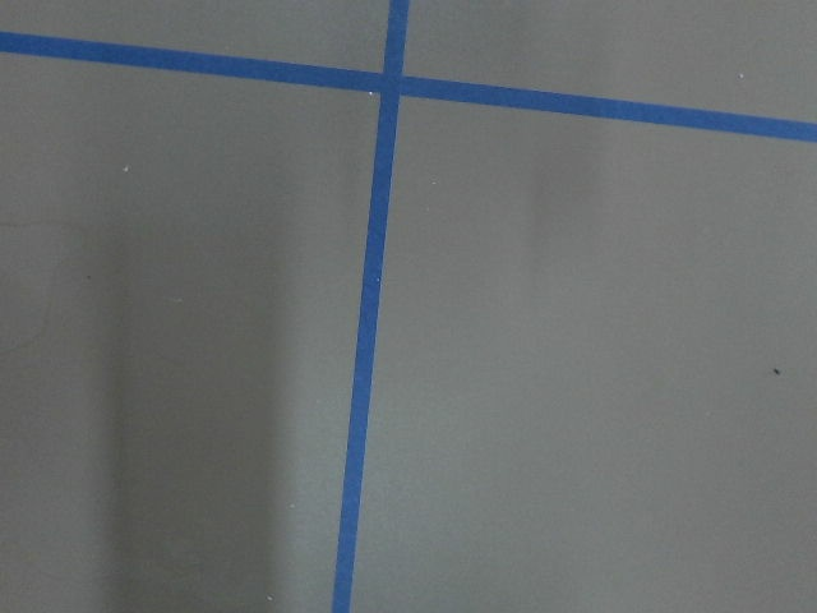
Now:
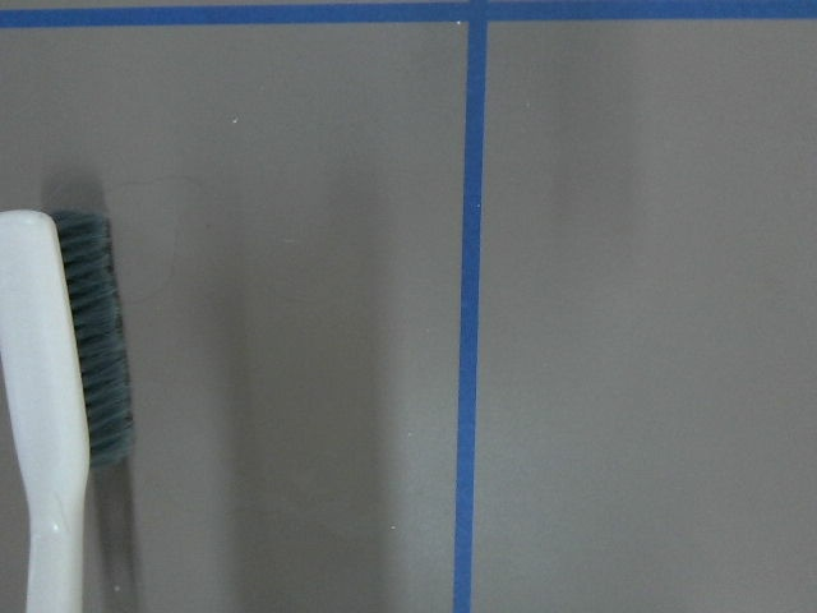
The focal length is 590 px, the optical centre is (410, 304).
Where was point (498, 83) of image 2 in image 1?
[406, 159]
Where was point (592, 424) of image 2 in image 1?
[476, 502]
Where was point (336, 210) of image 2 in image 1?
[230, 271]
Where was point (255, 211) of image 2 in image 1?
[143, 265]
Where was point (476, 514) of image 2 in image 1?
[356, 586]
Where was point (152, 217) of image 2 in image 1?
[25, 262]
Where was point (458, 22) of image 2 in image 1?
[370, 92]
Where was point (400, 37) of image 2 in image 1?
[309, 101]
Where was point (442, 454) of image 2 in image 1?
[325, 526]
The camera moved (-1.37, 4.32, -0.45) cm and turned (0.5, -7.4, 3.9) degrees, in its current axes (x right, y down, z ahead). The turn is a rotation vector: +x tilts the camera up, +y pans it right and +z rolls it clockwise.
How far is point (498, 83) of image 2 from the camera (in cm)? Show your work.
In image 1: (406, 159)
Lens distortion: small
Without the rotation = (406, 159) rotated by (-0.5, 7.4, -3.9) degrees = (473, 162)
Disparity in y = 162 - 83 = 79 px
Pixels from centre = 162 - 304 = -142 px
Depth = (focal length · move down - pixels from centre · move ahead) / disparity = (590 · 4.32 - (-142) · (-0.45)) / 79 = (2548.8 - 63.9) / 79 = 2484.9 / 79 = 31.5 cm
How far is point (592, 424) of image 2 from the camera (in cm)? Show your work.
In image 1: (476, 502)
Lens distortion: small
Without the rotation = (476, 502) rotated by (-0.5, 7.4, -3.9) degrees = (569, 505)
Disparity in y = 505 - 424 = 81 px
Pixels from centre = 505 - 304 = 201 px
Depth = (focal length · move down - pixels from centre · move ahead) / disparity = (590 · 4.32 - 201 · (-0.45)) / 81 = (2548.8 - (-90.45)) / 81 = 2639.25 / 81 = 32.6 cm
